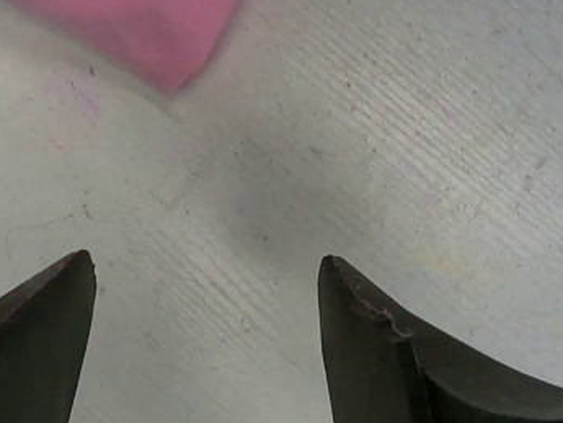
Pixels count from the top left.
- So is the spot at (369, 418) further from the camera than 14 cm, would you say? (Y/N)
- N
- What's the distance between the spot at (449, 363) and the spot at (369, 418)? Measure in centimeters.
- 2 cm
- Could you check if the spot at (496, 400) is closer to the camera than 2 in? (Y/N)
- N
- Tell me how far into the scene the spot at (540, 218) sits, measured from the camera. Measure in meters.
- The camera is 0.25 m from the spot at (540, 218).
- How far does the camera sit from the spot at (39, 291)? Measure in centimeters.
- That's 11 cm.
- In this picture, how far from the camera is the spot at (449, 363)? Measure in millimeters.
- Approximately 89 mm.
